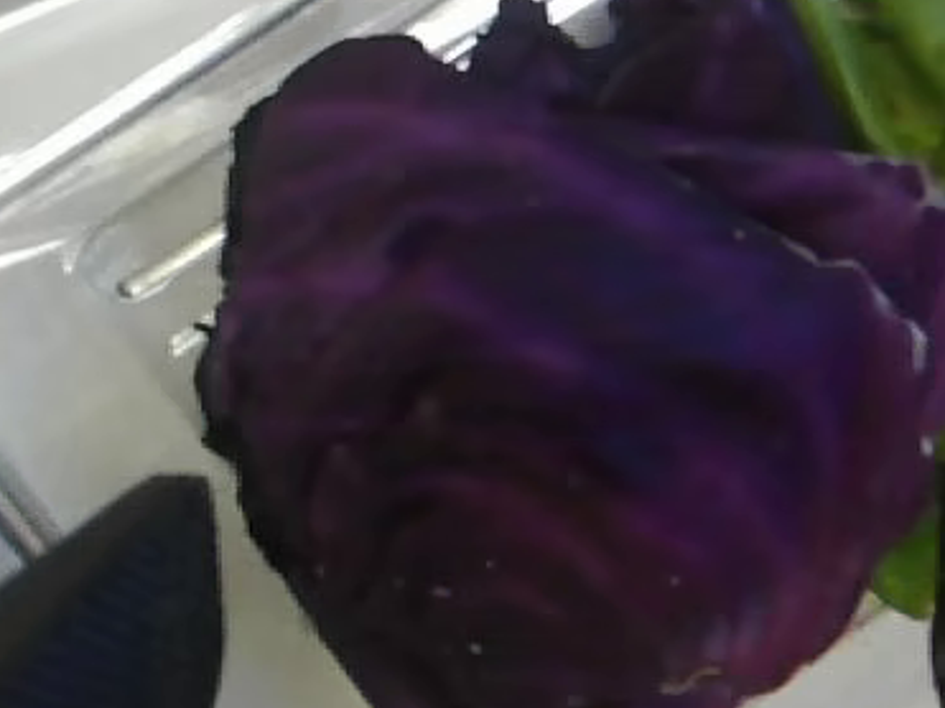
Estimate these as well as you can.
### How deep is the dark purple cabbage leaf @ 582,385 relative to the fingertips, in the gripper's pointing direction? No need to be exact. Tell me briefly.
3 centimeters from the fingertips.

